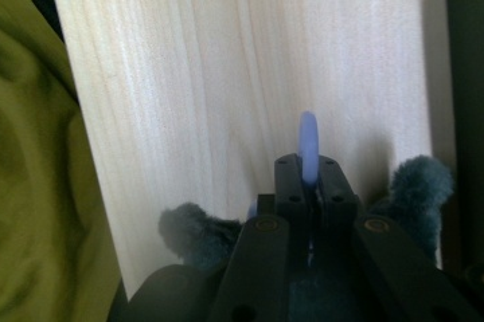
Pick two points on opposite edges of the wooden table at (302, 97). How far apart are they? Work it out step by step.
Actual size ~ 16.0 cm
Edges: (92, 147), (448, 63)
Size in pixels = sqrt((448 - 92)**2 + (147 - 63)**2) = 366 px
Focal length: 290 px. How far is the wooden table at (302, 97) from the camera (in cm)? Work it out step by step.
Depth = focal length * actual size / size in pixels = 290 * 16.0 / 366 = 12.7 cm
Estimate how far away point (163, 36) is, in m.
0.125
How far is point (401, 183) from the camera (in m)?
0.095
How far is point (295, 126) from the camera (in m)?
0.126
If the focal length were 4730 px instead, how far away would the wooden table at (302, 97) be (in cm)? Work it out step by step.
Depth = focal length * actual size / size in pixels = 4730 * 16.0 / 366 = 206.8 cm
